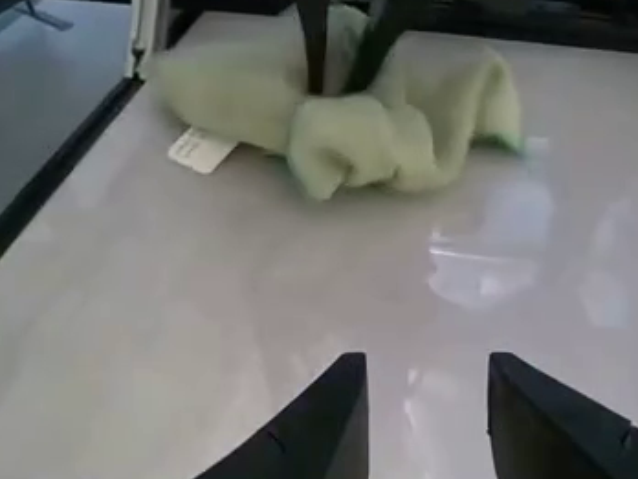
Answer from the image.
In the gripper frame, how far must I translate up or down so I'm aligned with the light green towel near x=389, y=136?
Answer: 1.6 cm up
How far forward along the tool axis does the light green towel near x=389, y=136 sit relative to the gripper's fingertips?
Answer: 21.2 cm
